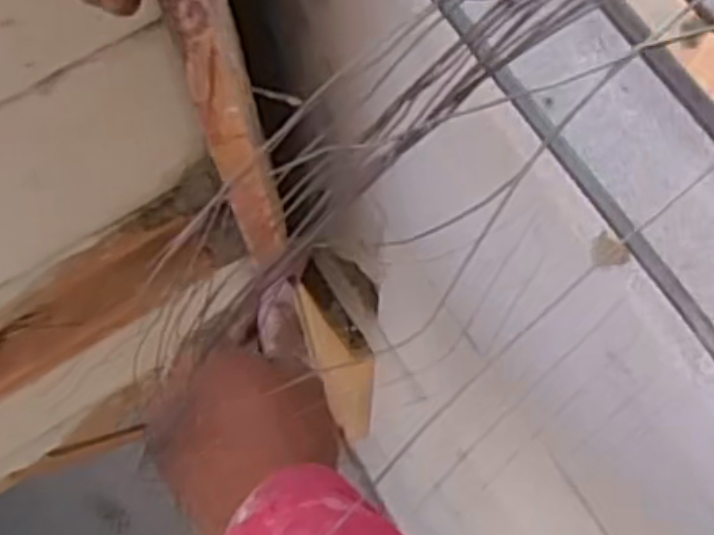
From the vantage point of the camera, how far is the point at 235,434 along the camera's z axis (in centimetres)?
40.5

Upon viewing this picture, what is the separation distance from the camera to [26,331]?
0.84 metres

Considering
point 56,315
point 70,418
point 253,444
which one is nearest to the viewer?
point 253,444

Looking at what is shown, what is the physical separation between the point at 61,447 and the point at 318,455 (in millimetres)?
745

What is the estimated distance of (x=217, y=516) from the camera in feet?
1.32

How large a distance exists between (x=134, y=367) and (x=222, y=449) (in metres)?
0.71

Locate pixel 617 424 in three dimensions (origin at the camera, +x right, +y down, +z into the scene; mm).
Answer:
(109, 66, 400)

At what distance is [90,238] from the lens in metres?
0.75

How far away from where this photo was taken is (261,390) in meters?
0.42

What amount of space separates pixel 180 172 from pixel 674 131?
48.2 cm

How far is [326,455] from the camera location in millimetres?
413

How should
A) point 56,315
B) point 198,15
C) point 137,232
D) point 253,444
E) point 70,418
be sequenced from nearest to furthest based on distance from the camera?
1. point 198,15
2. point 253,444
3. point 137,232
4. point 56,315
5. point 70,418

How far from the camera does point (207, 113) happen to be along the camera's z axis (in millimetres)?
385

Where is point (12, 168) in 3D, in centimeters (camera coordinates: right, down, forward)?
(-22.6, -6.4, 64.0)

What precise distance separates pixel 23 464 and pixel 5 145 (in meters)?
0.54

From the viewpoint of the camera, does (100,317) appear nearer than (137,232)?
No

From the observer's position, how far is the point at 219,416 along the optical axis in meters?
0.41

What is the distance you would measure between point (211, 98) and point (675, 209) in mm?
179

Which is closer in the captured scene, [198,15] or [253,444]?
[198,15]

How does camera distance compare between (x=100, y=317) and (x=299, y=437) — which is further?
(x=100, y=317)

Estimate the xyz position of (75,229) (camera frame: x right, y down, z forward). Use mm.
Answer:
(-214, -29, 737)

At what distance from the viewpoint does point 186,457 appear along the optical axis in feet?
1.31

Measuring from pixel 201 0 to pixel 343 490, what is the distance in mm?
187
